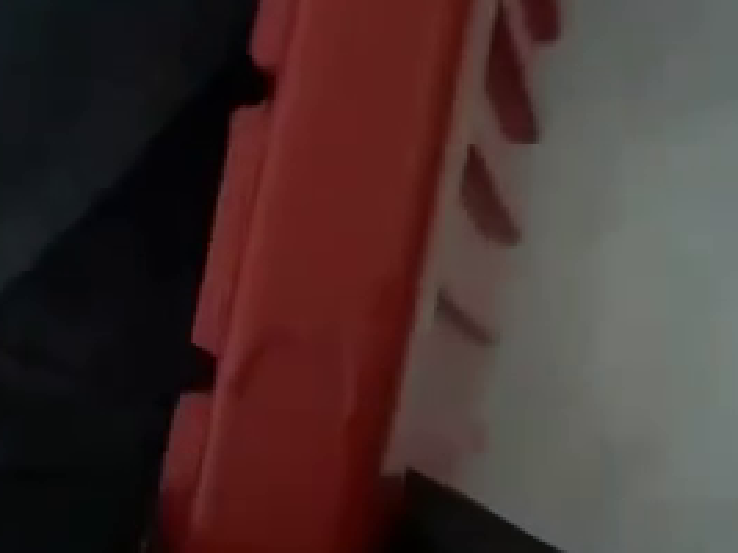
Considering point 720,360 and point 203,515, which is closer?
point 203,515

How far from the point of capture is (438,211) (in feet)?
0.289

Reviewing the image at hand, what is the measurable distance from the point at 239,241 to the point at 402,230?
0.015m

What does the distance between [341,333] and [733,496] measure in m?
0.257

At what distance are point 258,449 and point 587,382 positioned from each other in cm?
25.5

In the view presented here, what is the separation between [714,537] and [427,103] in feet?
0.852

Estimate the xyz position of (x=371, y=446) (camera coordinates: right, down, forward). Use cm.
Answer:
(0.0, 1.6, 8.5)

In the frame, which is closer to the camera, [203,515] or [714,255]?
[203,515]

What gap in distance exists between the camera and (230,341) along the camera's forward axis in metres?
0.084

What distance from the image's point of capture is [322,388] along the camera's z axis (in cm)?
8.4

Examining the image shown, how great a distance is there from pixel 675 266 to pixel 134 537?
0.274 meters

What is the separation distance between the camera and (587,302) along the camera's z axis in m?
0.330

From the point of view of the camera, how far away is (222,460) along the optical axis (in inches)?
3.27

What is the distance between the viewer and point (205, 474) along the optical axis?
83mm

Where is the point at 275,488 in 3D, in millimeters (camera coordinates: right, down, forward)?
(-9, 20, 83)

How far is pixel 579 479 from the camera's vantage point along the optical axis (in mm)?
317

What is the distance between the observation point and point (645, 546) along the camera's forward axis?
1.010ft

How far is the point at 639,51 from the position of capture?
13.63 inches

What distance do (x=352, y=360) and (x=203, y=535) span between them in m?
0.022

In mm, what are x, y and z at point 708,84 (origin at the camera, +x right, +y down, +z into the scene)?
(112, -64, 338)
